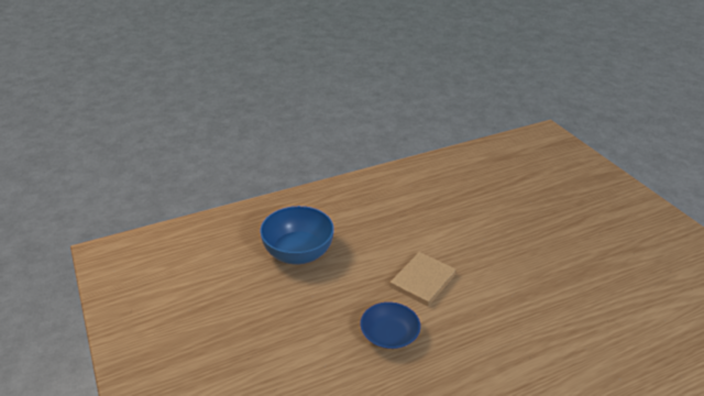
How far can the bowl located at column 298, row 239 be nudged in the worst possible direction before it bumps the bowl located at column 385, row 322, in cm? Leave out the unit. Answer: 12.7
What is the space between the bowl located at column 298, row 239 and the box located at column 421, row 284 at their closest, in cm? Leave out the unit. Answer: 11.4
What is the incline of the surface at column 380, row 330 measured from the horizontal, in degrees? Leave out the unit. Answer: 1
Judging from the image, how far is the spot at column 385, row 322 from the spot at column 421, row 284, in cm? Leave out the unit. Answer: 9.3
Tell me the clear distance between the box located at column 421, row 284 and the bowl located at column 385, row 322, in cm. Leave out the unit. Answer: 3.6
